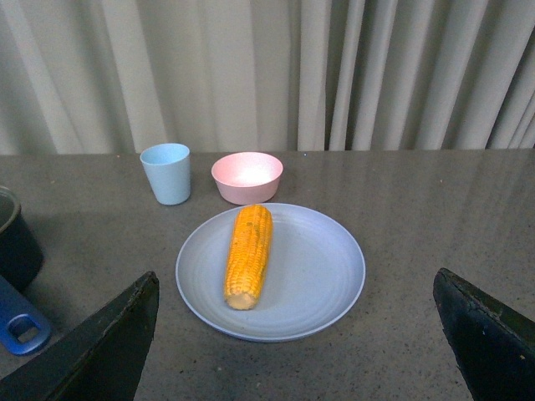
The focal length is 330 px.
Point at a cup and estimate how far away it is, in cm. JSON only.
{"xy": [166, 173], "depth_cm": 50.8}
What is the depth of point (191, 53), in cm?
61.9
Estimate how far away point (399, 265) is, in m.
0.431
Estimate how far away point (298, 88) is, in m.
0.659
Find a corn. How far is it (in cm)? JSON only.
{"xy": [248, 255], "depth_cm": 38.0}
